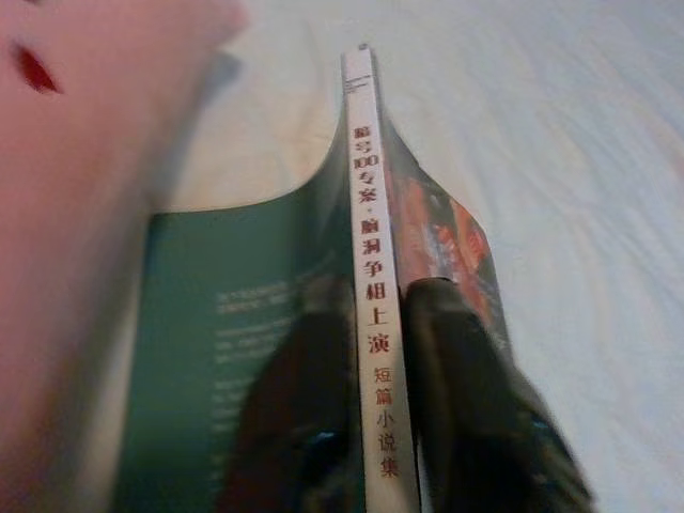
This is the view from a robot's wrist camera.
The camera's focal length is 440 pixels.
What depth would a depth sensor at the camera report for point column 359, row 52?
15.1cm
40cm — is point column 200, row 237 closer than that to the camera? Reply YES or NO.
YES
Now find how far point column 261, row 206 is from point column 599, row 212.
23.6cm
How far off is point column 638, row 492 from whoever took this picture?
19.5cm
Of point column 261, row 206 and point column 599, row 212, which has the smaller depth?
Point column 261, row 206
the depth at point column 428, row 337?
7.4cm
